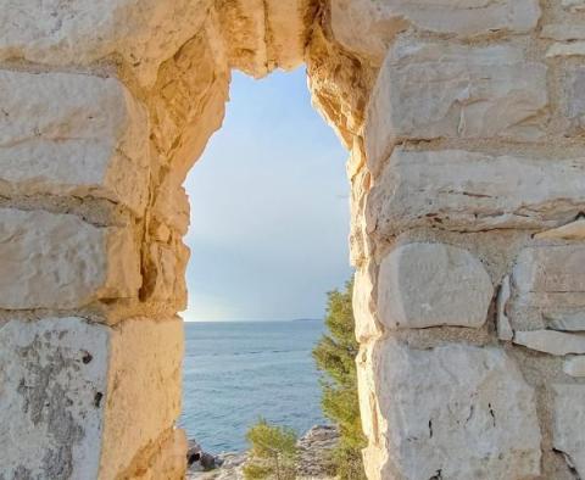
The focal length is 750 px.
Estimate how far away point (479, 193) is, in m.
1.333
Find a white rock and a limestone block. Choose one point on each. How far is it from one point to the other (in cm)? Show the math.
White rock: pixel (455, 95), depth ≈ 137.0 cm
Limestone block: pixel (474, 191), depth ≈ 133.4 cm
Offset in the image plane ≈ 18.0 cm
Depth offset = 137.0 − 133.4 = 3.6 cm
Distance = √(offset in the image plane² + depth offset²) = √(18.0² + 3.6²) = 18.4 cm
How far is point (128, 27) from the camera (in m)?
1.380
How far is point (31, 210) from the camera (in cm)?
130.6
